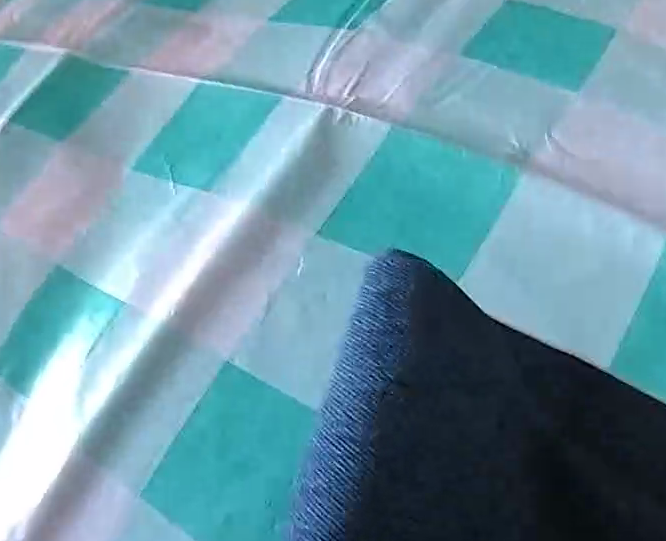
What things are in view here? A dark navy piece of fabric with a frayed edge and a shiny checked covering beneath it.
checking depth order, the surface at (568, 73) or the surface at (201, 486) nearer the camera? the surface at (201, 486)
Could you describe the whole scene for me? A shiny, creased covering with green, pale and pinkish squares fills most of the view. A dark navy piece of fabric with a frayed blue edge lies over it at the lower right. Bright light reflects off the covering on the left.
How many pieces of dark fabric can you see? Just one.
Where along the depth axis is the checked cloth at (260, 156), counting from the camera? roughly 25.8 cm
